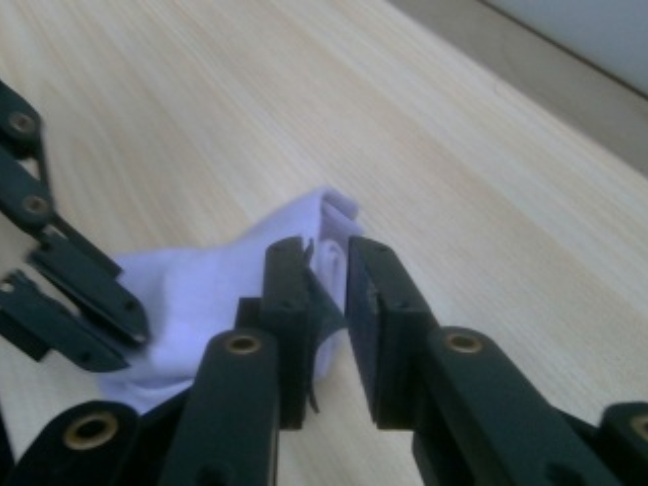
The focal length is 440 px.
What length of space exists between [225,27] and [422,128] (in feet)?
0.394

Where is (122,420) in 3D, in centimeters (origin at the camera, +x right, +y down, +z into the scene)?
(-2.4, 2.1, 5.1)

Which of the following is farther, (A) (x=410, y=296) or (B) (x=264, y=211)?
(B) (x=264, y=211)

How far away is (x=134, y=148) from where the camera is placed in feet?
0.634

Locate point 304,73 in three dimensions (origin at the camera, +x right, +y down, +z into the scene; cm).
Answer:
(-0.9, -8.0, 20.8)

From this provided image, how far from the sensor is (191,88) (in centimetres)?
20.9

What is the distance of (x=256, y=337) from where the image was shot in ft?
0.210

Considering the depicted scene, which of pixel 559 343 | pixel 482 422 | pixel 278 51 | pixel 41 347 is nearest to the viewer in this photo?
pixel 482 422

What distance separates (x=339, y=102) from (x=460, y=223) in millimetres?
77

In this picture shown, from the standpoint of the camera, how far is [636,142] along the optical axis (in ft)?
0.585

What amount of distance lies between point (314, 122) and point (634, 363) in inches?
5.61

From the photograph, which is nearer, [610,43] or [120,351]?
[120,351]

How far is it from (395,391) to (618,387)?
0.338ft

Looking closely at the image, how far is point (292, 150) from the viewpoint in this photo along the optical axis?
187 millimetres

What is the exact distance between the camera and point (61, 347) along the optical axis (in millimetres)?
108

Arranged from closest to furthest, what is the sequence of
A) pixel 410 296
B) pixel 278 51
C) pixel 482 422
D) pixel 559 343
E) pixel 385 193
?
1. pixel 482 422
2. pixel 410 296
3. pixel 559 343
4. pixel 385 193
5. pixel 278 51

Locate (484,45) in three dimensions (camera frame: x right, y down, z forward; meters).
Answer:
(0.073, -0.090, 0.208)

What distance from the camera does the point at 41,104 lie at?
21.0 cm

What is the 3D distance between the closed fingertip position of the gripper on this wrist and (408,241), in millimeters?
61

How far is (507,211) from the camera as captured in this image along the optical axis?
16.8 cm

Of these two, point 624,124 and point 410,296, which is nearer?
point 410,296

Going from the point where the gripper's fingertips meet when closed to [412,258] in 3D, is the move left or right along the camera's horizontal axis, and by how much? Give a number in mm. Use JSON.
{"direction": "right", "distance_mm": 33}

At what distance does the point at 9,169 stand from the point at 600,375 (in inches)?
7.05

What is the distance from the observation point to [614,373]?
5.55 inches

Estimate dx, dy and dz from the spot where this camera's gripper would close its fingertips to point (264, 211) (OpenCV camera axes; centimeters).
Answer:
(-2.3, -1.9, 6.2)

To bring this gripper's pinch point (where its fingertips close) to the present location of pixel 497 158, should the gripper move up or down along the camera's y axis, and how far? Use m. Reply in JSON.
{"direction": "up", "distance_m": 0.039}

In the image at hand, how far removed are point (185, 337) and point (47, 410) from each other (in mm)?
75
